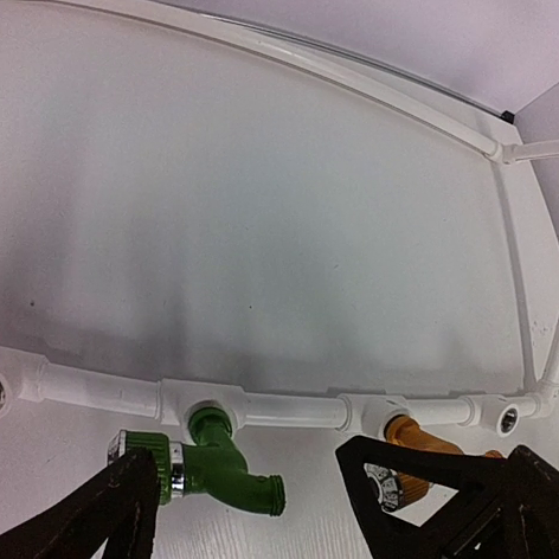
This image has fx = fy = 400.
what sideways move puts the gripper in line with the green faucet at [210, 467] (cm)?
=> 5.9 cm left
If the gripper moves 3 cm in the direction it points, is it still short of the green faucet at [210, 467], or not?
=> Yes
